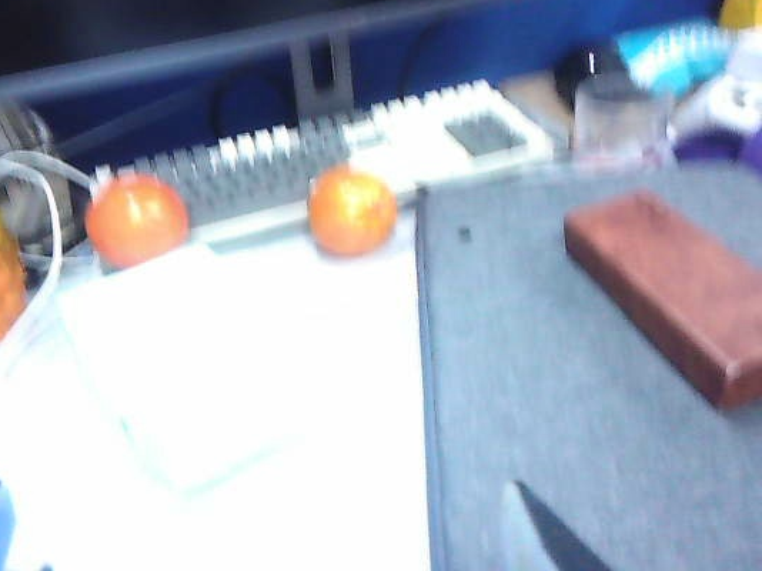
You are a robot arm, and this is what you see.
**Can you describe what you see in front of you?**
I see a cluttered desk with a keyboard near the back and a couple of round orange-red items in front of it. A reddish-brown block rests on a grey surface to the right, while the left side is bright white and overexposed. Various other items, including a clear cup-like container, are at the back right, and the view is somewhat blurry.

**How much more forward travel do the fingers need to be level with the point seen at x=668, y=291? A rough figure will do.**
24cm or so.

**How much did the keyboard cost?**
I can't tell the keyboard's price from what I see.

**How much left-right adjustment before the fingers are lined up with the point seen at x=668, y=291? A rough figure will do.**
It's 21cm right.

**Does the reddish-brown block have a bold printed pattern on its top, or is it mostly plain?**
Mostly plain

